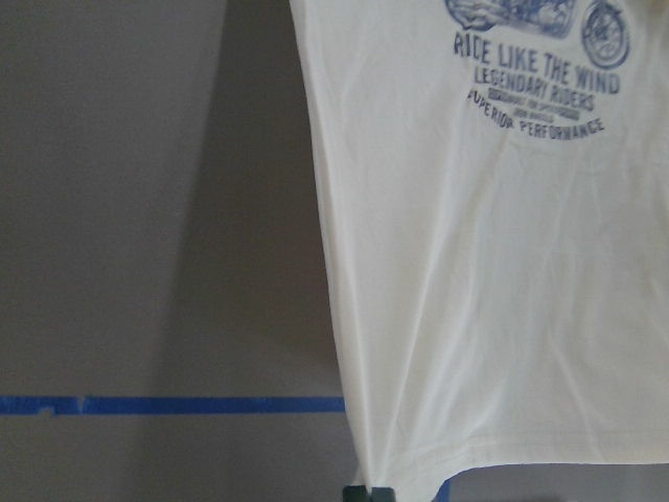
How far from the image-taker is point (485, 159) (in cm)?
34.7

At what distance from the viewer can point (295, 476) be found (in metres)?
0.329

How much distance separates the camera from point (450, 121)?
1.090 ft

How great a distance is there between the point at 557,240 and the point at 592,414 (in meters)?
0.139

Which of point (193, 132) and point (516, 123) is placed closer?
point (193, 132)

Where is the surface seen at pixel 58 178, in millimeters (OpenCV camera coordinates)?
(-162, -44, 284)

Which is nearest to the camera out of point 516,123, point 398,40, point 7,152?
point 7,152

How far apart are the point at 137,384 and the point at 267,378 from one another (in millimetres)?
81

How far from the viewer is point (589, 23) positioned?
15.22 inches

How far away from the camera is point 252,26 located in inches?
12.38

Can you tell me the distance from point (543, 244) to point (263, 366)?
0.738ft

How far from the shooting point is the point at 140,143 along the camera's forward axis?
29.7cm

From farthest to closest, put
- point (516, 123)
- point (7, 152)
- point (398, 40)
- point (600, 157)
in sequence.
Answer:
point (600, 157) → point (516, 123) → point (398, 40) → point (7, 152)

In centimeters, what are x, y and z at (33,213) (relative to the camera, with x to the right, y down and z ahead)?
(-17.5, -2.3, 28.1)

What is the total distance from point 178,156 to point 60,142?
6.6 cm

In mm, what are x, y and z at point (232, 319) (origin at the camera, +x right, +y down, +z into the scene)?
(-67, 43, 319)

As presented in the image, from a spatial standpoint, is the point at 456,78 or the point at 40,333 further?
the point at 456,78

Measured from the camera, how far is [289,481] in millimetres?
328

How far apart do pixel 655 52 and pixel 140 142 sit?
0.416 meters

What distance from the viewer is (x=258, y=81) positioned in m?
0.316

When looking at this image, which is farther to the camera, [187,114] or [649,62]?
[649,62]

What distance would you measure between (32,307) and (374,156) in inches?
8.69

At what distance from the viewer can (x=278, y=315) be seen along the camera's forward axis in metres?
0.328
